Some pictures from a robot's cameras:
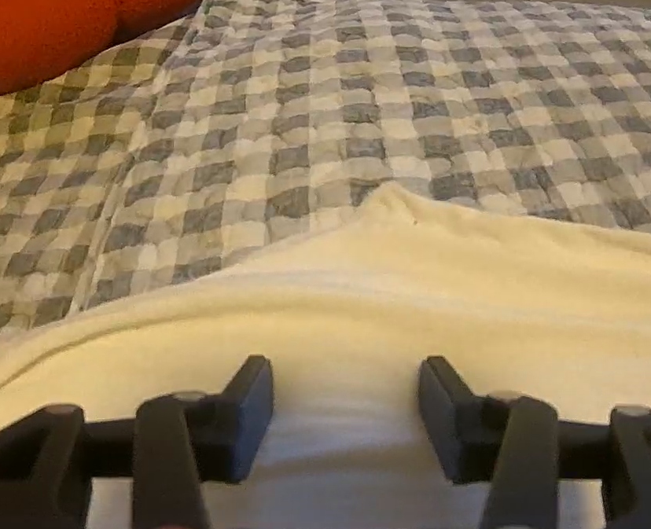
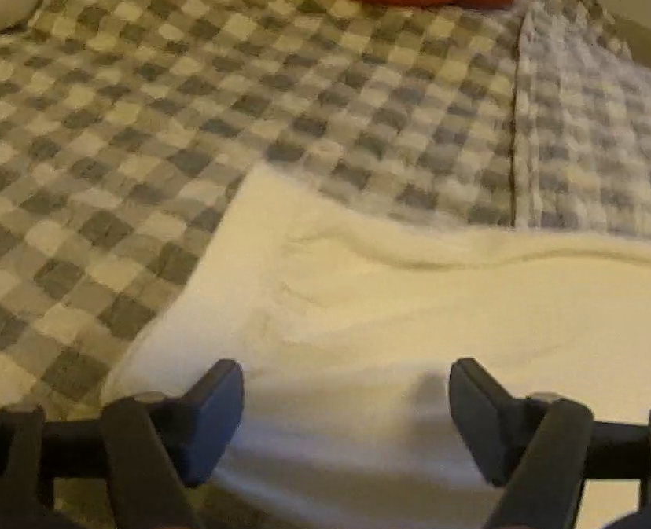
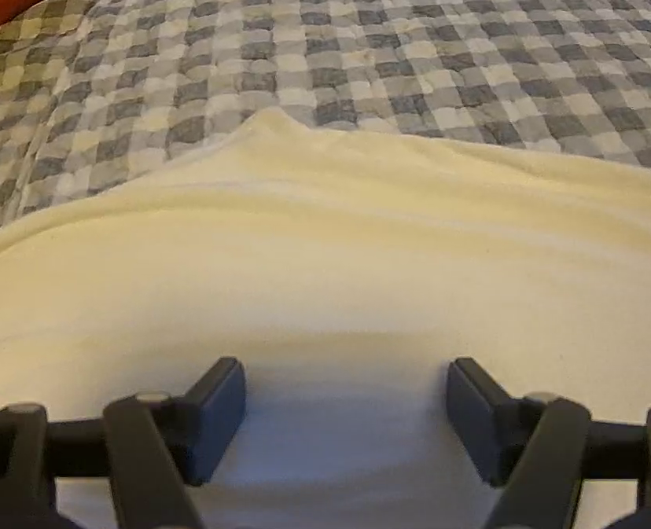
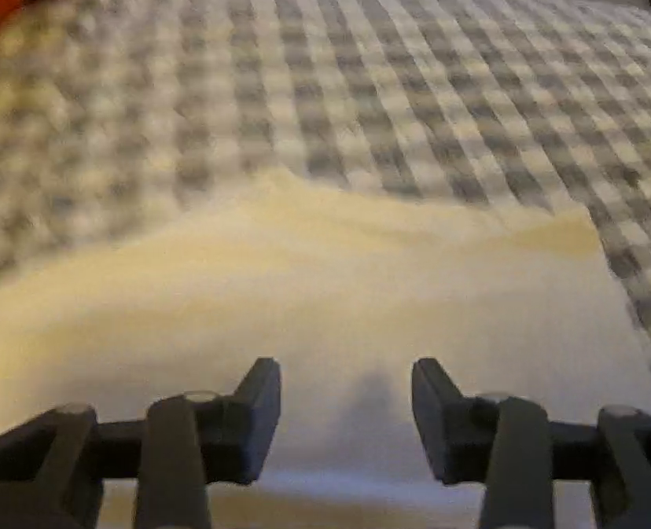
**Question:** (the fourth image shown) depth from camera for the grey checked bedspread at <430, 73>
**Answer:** approximately 360mm

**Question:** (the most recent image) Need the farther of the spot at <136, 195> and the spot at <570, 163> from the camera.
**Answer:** the spot at <570, 163>

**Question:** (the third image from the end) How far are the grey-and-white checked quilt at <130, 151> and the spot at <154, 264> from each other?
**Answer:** approximately 76mm

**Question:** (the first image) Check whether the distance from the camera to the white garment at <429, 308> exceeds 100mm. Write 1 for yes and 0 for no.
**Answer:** 1

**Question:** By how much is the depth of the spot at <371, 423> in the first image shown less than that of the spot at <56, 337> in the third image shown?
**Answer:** 28mm

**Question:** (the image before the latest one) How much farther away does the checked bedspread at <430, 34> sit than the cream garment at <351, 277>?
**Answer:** approximately 121mm

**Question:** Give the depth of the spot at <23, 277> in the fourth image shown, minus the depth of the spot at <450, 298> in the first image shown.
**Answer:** 52mm

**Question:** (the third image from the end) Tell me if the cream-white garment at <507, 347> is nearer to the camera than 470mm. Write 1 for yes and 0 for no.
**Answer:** 1

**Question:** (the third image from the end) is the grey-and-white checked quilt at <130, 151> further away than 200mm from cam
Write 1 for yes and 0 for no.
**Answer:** 1

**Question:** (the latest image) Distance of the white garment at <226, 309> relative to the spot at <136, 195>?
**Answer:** approximately 87mm

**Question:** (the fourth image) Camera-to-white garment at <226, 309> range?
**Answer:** approximately 225mm

